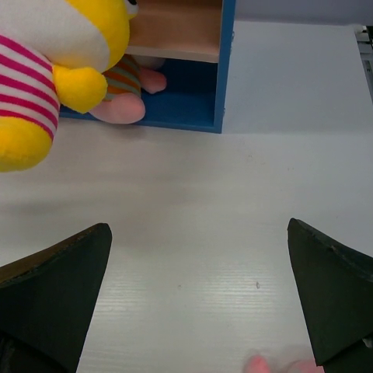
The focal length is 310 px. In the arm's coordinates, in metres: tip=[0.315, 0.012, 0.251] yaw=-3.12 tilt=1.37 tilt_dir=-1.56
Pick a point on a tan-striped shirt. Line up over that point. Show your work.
Tan-striped shirt: pixel (122, 89)
Going straight down, the gripper lands at: (201, 299)
Offset right in the picture ~ -0.101 m
Offset up in the picture ~ 0.243 m
Picture right, in the arm's axes = (cos(yaw), sin(yaw)) = (cos(-3.12), sin(-3.12)) = (-1.000, -0.022)
Picture up, in the arm's axes = (-sin(yaw), cos(yaw)) = (0.022, -1.000)
Move = offset right * picture right + offset up * picture up = -0.101 * (-1.000, -0.022) + 0.243 * (0.022, -1.000) = (0.106, -0.241) m
New position = tip + move = (0.315, 0.012) + (0.106, -0.241) = (0.421, -0.229) m
Length of the move = sqrt(0.106**2 + (-0.241)**2) = 0.263 m
Lined up already (within 0.02 m)? 0.263 >= 0.02, so no
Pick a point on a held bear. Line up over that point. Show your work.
Held bear: pixel (29, 85)
Going straight down, the gripper lands at: (201, 299)
Offset right in the picture ~ -0.114 m
Offset up in the picture ~ 0.103 m
Picture right, in the arm's axes = (cos(yaw), sin(yaw)) = (cos(-3.12), sin(-3.12)) = (-1.000, -0.022)
Picture up, in the arm's axes = (-sin(yaw), cos(yaw)) = (0.022, -1.000)
Move = offset right * picture right + offset up * picture up = -0.114 * (-1.000, -0.022) + 0.103 * (0.022, -1.000) = (0.116, -0.100) m
New position = tip + move = (0.315, 0.012) + (0.116, -0.100) = (0.431, -0.088) m
Length of the move = sqrt(0.116**2 + (-0.100)**2) = 0.153 m
Lined up already (within 0.02 m)? 0.153 >= 0.02, so no
